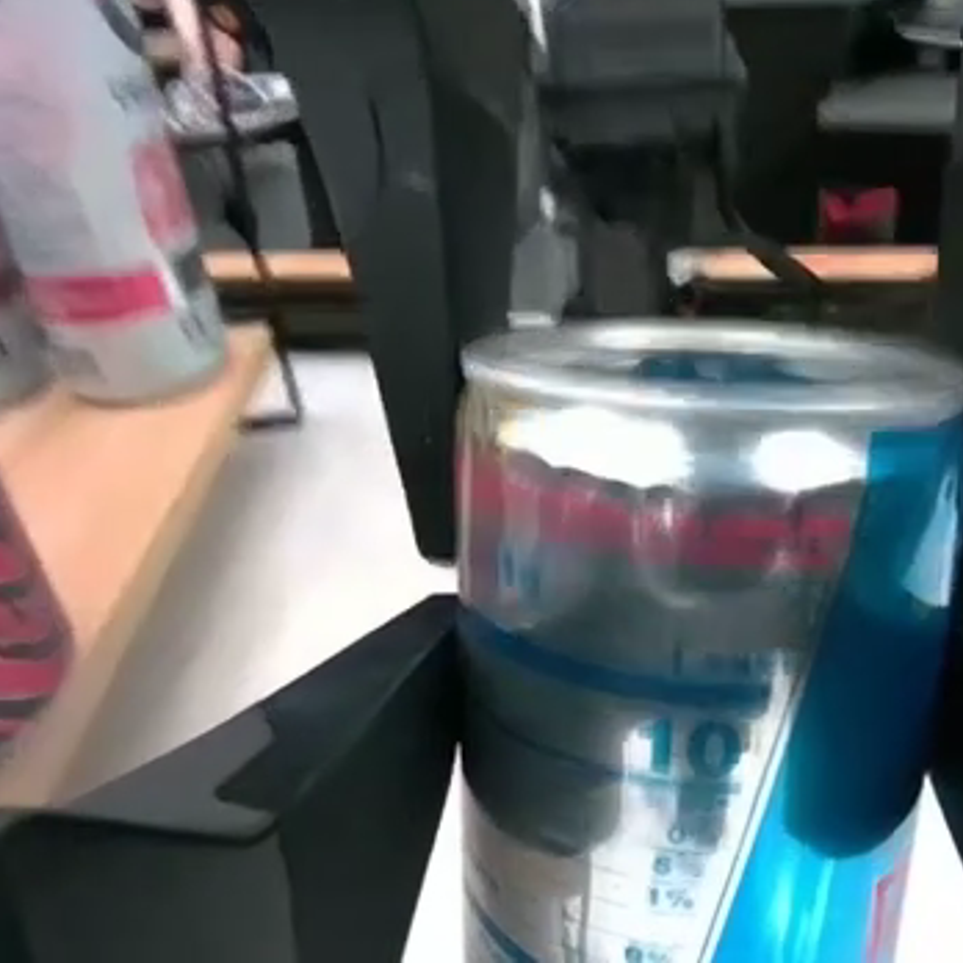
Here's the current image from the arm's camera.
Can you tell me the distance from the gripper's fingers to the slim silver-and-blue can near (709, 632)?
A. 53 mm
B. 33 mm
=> B.
